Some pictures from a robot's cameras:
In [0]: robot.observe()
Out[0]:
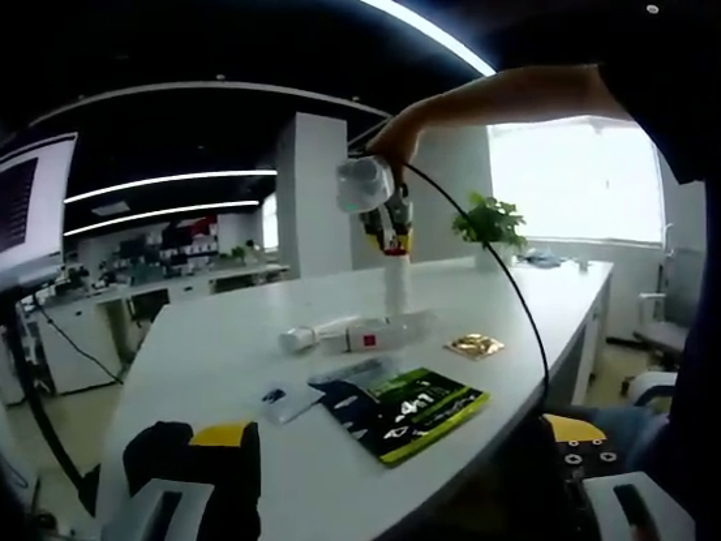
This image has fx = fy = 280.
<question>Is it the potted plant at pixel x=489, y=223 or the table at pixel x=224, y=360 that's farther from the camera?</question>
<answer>the potted plant</answer>
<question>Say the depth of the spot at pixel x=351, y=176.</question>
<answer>Around 33.8 centimeters.</answer>
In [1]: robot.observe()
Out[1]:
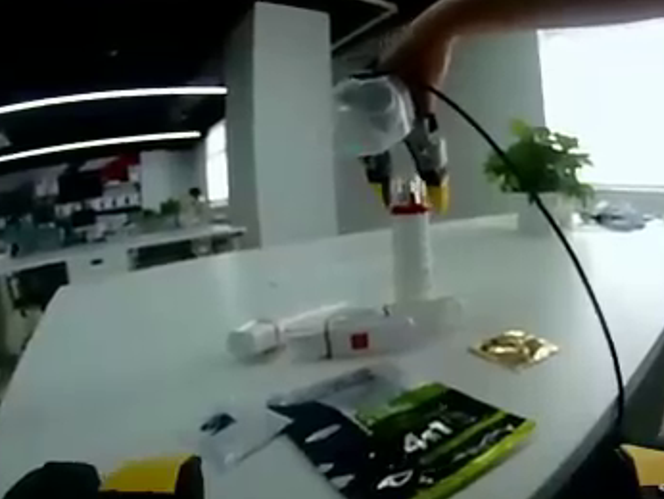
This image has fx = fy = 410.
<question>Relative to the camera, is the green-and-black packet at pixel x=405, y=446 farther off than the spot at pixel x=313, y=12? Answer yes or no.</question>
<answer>No</answer>
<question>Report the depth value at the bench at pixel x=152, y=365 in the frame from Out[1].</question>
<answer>Maybe 38.2 centimeters.</answer>
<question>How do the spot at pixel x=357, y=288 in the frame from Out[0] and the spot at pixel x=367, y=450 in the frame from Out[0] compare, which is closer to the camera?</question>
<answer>The spot at pixel x=367, y=450 in the frame from Out[0] is closest.</answer>
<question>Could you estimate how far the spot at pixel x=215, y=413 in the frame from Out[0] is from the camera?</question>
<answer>22.0 centimeters, roughly.</answer>
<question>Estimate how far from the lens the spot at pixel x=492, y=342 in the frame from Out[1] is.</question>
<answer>Its depth is about 35.3 centimeters.</answer>
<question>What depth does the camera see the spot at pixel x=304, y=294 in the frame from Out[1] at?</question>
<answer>Its depth is about 62.6 centimeters.</answer>
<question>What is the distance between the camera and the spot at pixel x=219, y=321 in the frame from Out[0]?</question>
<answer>Its depth is about 59.2 centimeters.</answer>
